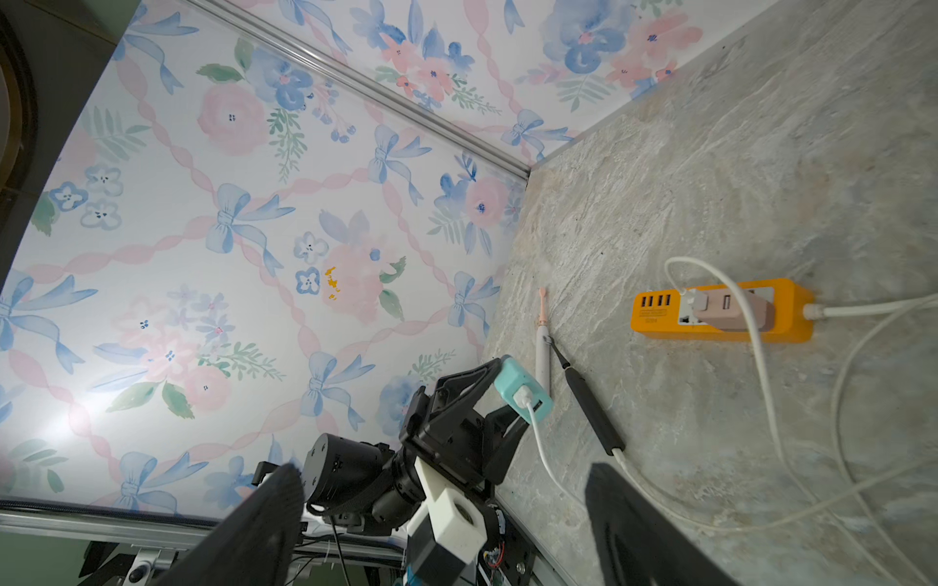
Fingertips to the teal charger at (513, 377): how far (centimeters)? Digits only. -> 16.8
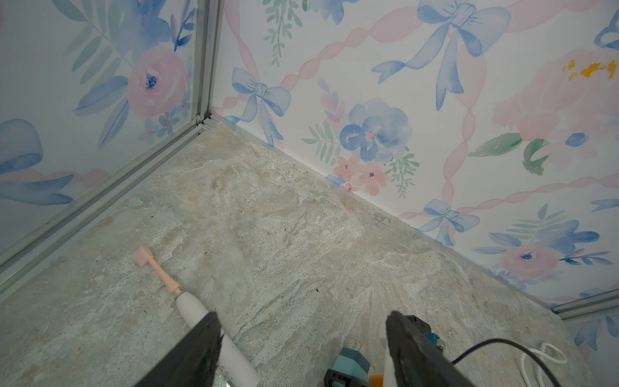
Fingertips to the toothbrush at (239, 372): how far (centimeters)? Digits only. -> 23.1
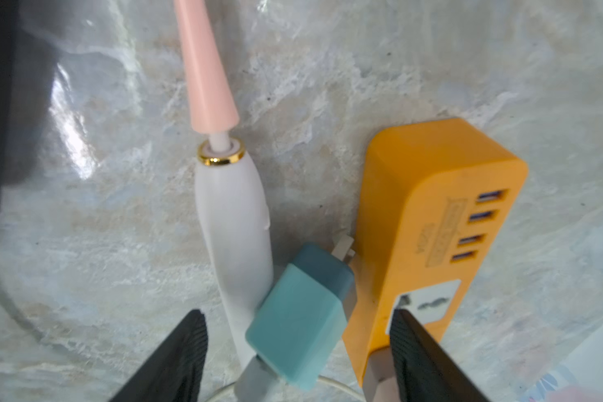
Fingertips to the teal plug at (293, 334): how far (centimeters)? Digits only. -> 1.2
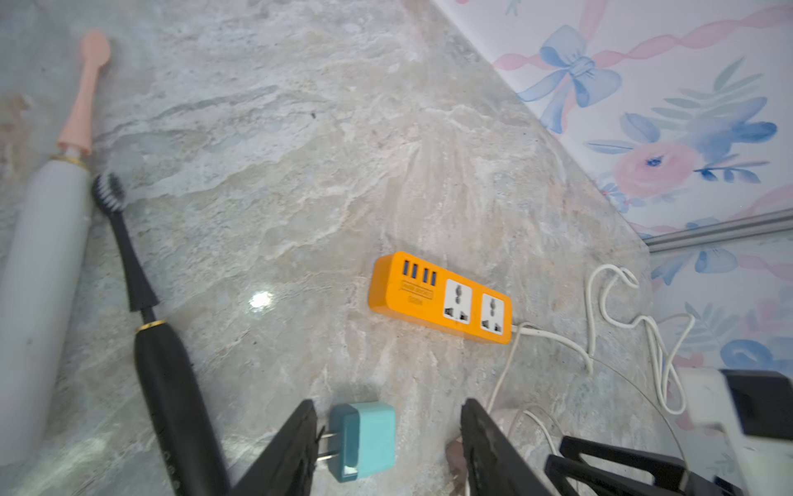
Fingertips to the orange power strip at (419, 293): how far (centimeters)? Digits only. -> 14.9
